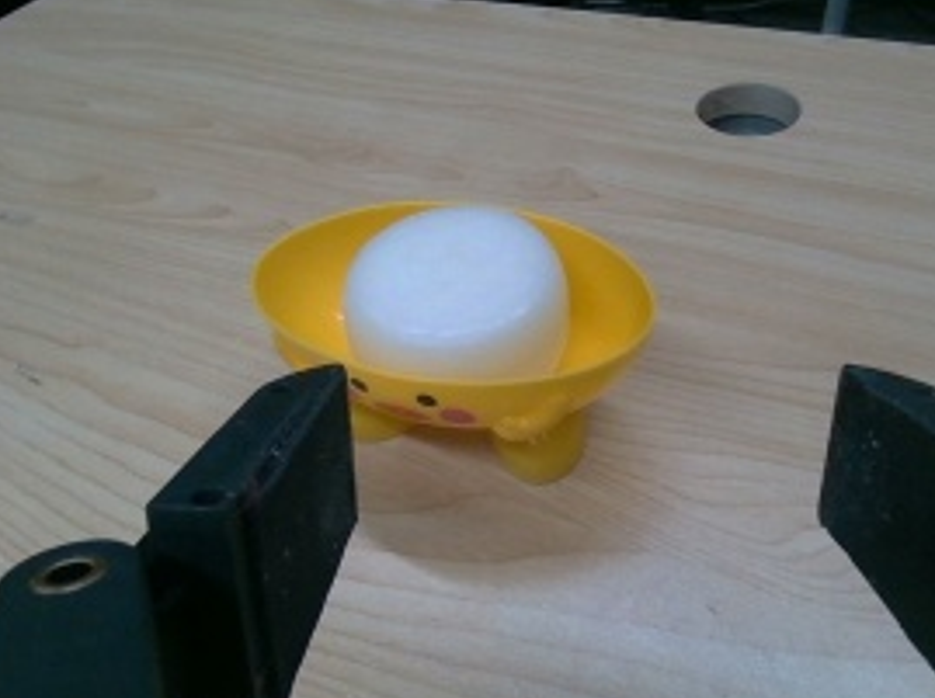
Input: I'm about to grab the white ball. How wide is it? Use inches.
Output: 2.5 inches
